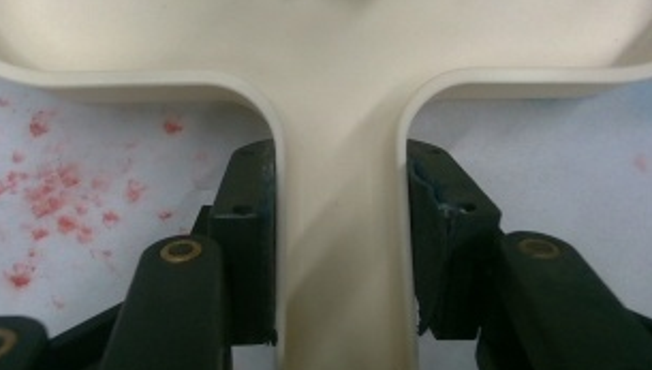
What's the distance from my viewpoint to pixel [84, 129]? about 10.8cm
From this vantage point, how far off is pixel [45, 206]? about 10.5cm
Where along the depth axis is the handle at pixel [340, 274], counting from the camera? about 9.1cm
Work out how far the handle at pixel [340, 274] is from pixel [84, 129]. about 7.0cm
